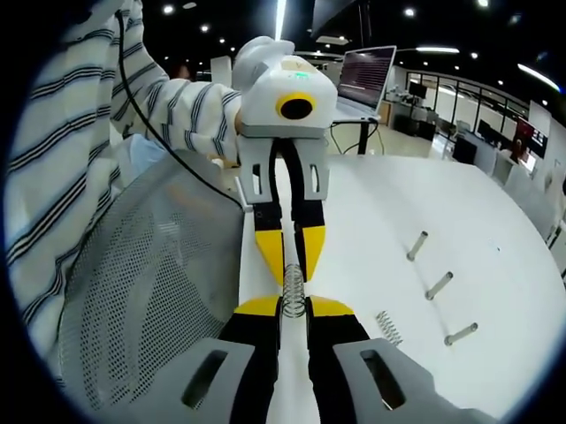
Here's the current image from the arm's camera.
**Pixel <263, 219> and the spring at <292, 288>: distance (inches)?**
It comes to 2.2 in.

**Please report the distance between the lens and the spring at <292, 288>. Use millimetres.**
The camera is 126 mm from the spring at <292, 288>.

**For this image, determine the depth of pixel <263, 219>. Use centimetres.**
I'd estimate 14.4 cm.

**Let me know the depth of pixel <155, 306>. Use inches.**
That's 5.6 in.

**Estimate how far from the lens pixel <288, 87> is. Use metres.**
That's 0.098 m.

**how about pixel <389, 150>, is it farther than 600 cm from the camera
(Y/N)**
N

